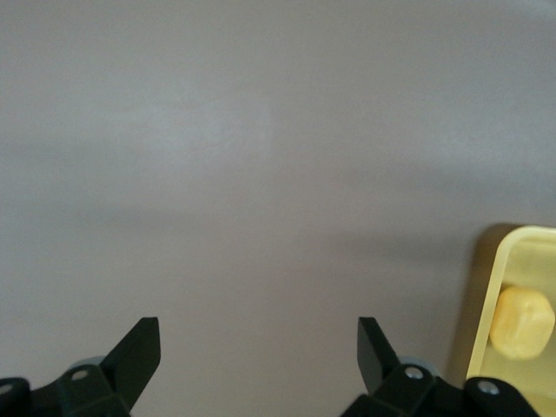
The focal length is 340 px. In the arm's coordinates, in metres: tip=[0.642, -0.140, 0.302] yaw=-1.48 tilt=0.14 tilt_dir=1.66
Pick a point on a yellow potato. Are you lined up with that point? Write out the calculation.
Yellow potato: at (522, 326)
Where the gripper would land: (303, 238)
Offset right in the picture ≈ 0.273 m
Offset up in the picture ≈ -0.108 m
Picture right, in the arm's axes = (cos(yaw), sin(yaw)) = (cos(-1.48), sin(-1.48)) = (0.091, -0.996)
Picture up, in the arm's axes = (-sin(yaw), cos(yaw)) = (0.996, 0.091)
Move = offset right × picture right + offset up × picture up = 0.273 × (0.091, -0.996) + (-0.108) × (0.996, 0.091) = (-0.083, -0.282) m
New position = tip + move = (0.642, -0.140) + (-0.083, -0.282) = (0.559, -0.422) m
Length of the move = √((-0.083)² + (-0.282)²) = 0.294 m
Lined up (within 0.02 m)? 0.294 ≥ 0.02, so no
